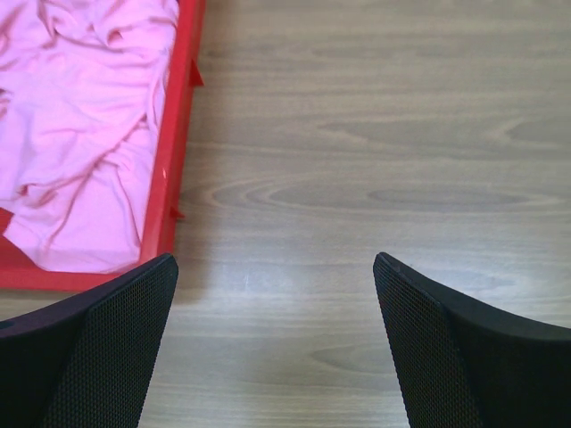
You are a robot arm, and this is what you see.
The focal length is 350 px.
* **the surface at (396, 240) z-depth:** 326 millimeters.
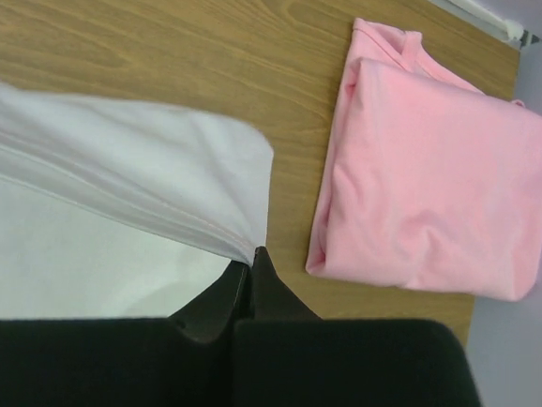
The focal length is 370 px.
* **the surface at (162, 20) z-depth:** 237 millimeters.
